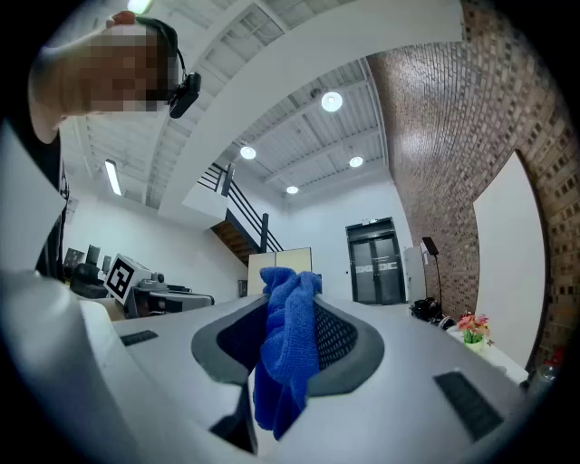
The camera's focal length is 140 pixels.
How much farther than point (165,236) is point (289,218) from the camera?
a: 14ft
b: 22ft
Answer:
a
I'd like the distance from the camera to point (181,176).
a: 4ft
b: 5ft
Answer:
b
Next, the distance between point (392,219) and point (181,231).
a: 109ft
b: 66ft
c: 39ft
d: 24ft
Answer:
d
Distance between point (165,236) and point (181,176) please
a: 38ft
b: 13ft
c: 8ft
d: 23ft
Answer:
c
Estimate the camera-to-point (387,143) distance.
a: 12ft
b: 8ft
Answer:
a
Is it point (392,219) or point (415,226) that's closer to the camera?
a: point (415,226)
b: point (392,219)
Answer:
a
